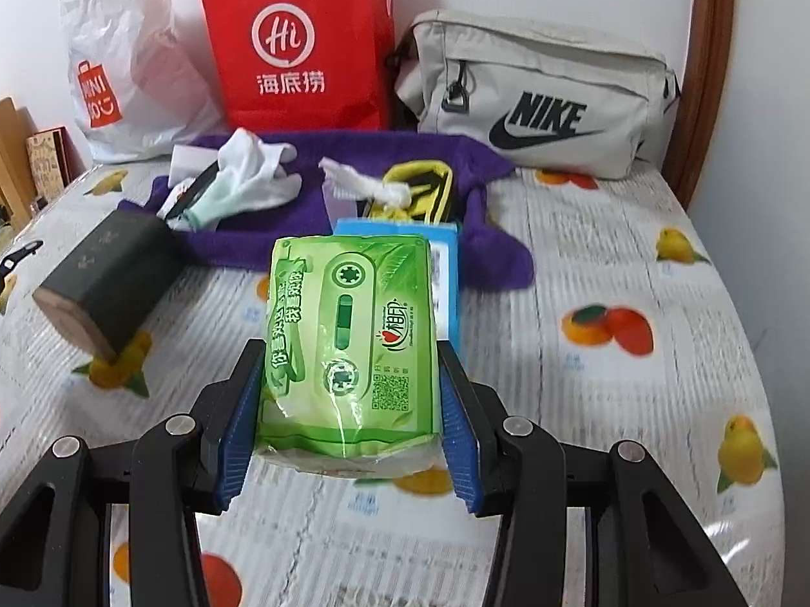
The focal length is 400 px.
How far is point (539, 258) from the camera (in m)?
0.33
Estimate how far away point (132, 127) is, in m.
0.48
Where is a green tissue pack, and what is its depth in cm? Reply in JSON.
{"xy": [349, 401], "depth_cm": 9.5}
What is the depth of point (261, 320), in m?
0.30
